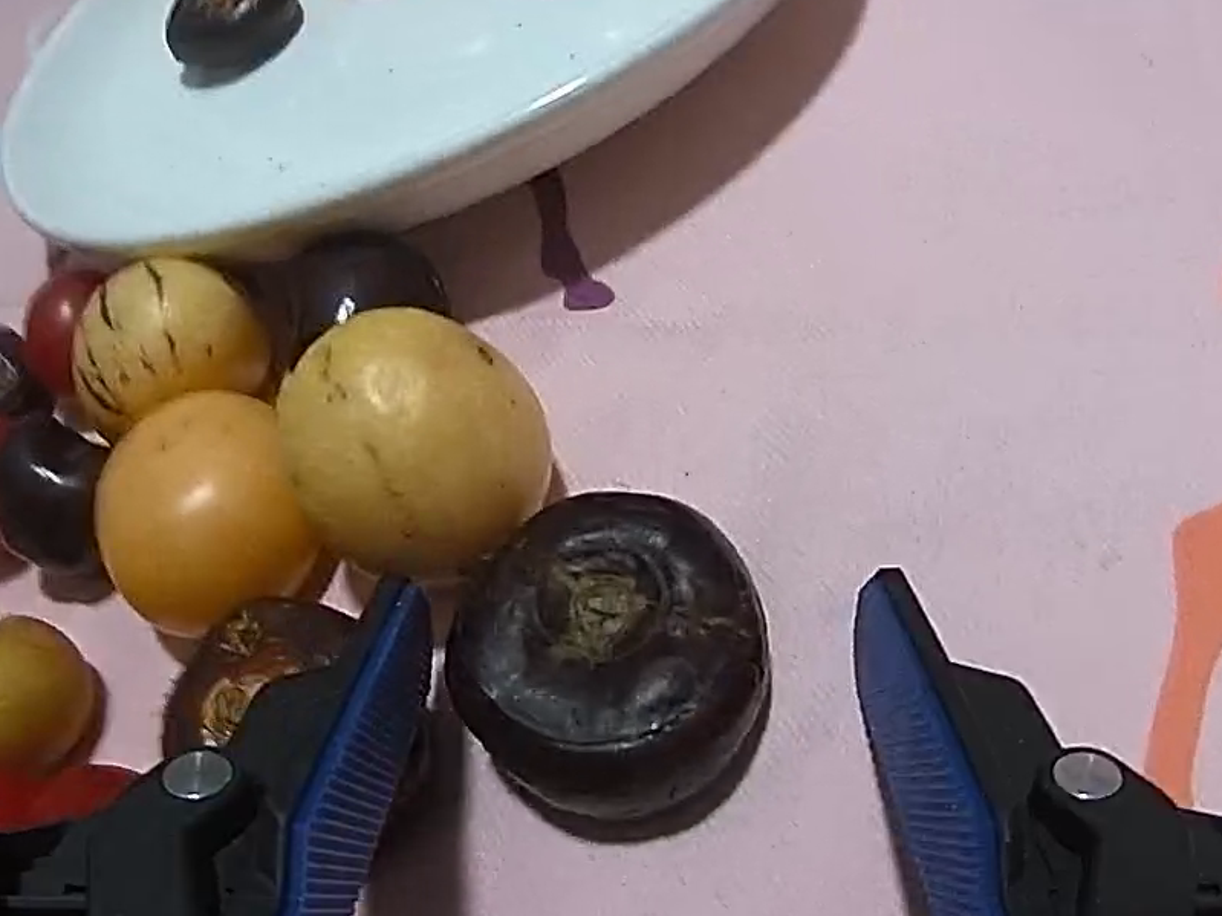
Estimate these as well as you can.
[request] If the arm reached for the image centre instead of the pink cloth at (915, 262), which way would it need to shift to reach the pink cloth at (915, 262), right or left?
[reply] Right.
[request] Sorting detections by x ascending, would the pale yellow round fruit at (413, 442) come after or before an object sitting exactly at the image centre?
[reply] Before.
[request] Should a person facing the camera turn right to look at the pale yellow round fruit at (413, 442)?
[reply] Yes.
